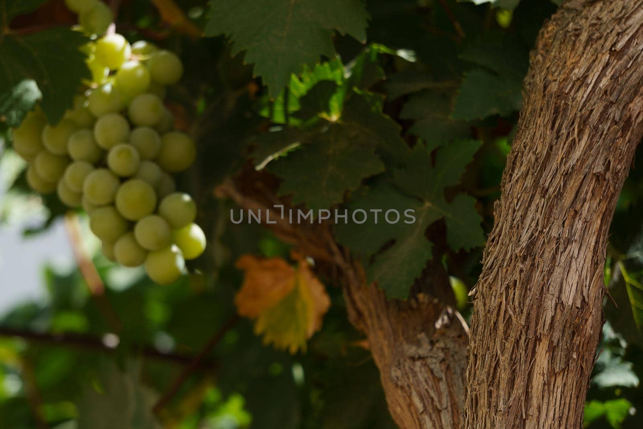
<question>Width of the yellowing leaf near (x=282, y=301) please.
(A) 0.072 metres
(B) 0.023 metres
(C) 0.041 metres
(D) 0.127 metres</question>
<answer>(A)</answer>
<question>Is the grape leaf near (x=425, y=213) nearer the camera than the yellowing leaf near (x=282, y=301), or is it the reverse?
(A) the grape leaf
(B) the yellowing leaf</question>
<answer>(A)</answer>
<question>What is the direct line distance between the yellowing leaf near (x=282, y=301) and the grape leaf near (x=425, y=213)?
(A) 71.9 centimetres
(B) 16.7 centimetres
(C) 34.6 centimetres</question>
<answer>(B)</answer>
